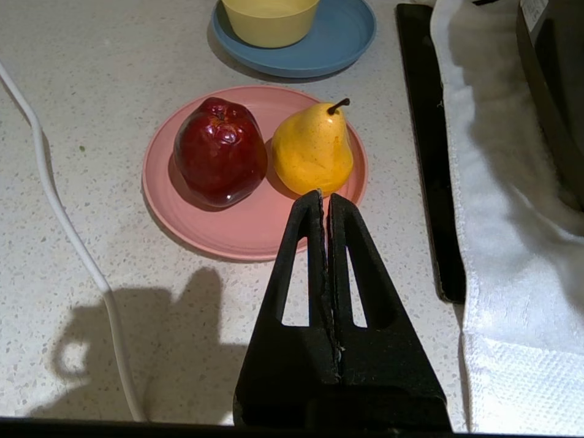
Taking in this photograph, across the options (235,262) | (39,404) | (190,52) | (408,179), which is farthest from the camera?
(190,52)

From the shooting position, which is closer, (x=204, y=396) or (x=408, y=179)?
(x=204, y=396)

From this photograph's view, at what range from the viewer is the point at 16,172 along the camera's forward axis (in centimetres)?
35.1

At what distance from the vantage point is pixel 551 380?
0.943 ft

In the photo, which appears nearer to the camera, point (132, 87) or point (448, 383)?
point (448, 383)

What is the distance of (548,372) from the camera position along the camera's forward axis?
0.951 ft

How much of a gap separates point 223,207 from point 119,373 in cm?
15.0

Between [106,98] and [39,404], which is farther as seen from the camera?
[106,98]

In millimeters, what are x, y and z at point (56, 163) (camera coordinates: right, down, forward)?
(-218, -51, 361)

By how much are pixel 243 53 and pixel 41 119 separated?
22.7 centimetres

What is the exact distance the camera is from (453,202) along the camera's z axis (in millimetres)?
372

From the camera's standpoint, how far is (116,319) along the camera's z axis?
0.289m

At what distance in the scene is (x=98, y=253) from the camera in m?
0.317

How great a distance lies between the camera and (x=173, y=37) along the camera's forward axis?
481mm

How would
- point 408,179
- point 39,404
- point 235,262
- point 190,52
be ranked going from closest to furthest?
point 39,404
point 235,262
point 408,179
point 190,52

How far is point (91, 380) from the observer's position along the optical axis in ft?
0.870

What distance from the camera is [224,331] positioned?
0.293 metres

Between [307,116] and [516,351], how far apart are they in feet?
0.771

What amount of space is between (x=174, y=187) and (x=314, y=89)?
208 millimetres

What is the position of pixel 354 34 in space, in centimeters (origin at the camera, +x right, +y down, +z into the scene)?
(7.8, -23.2, 50.5)

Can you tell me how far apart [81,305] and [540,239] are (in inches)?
15.12

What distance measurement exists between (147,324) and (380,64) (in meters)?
0.398

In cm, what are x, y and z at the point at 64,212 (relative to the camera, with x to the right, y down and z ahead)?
(-19.4, -0.5, 33.2)
